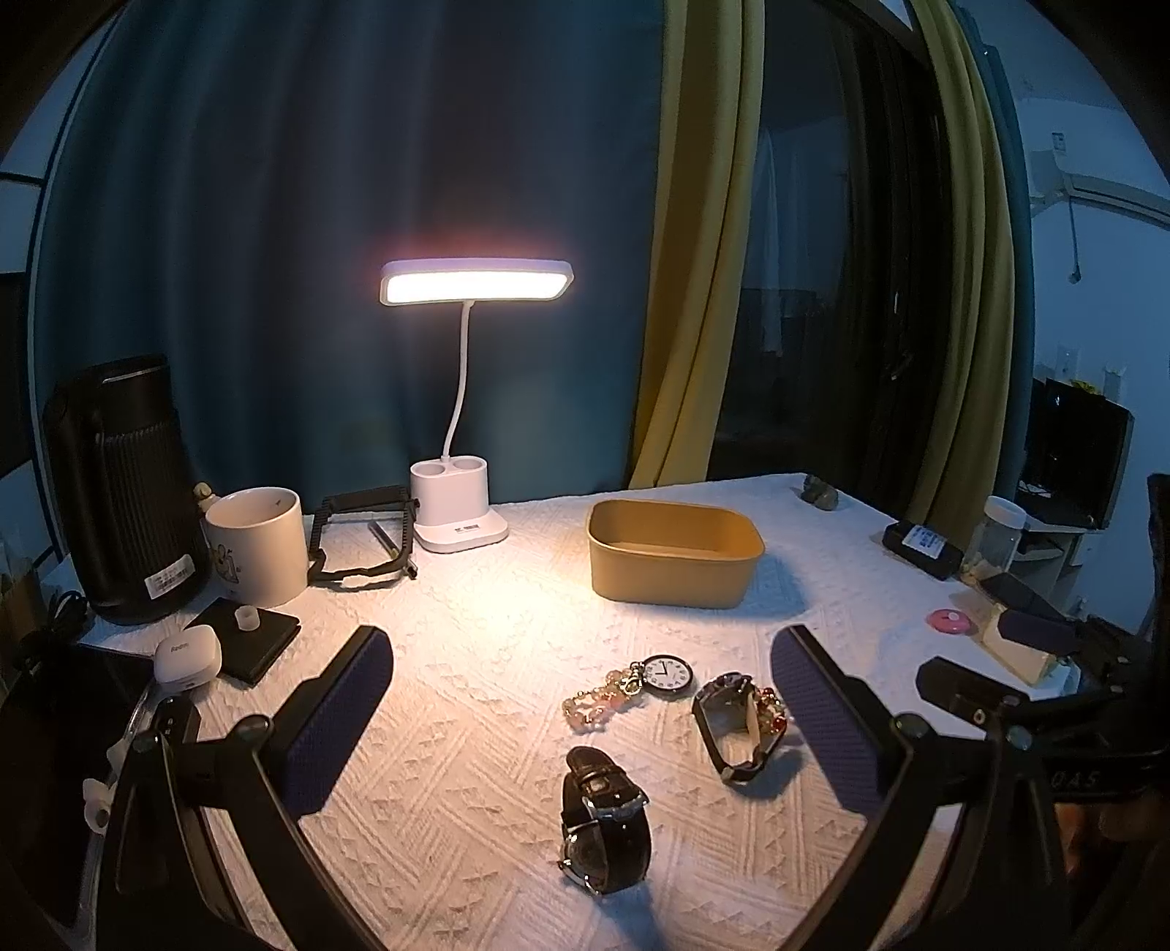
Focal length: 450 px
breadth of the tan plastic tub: 5.8 inches
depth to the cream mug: 11.7 inches
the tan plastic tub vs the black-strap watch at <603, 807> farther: the tan plastic tub
